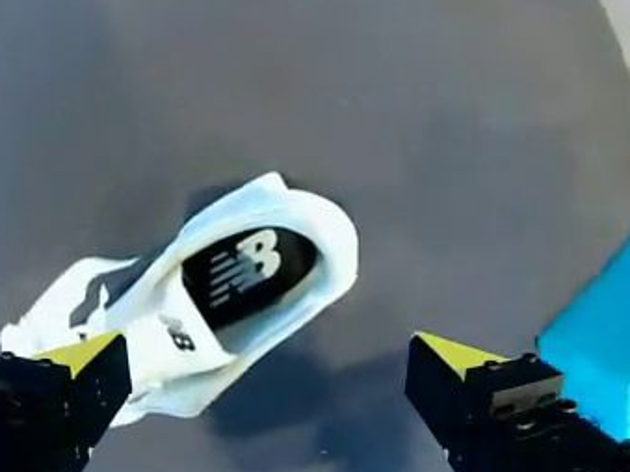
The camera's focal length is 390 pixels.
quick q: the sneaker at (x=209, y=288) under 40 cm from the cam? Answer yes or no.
yes
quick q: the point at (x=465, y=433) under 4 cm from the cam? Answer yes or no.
no
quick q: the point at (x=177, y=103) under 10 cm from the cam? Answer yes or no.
no
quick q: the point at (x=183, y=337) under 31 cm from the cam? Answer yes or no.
yes
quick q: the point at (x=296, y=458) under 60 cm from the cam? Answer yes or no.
yes
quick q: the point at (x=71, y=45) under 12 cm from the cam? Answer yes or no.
no
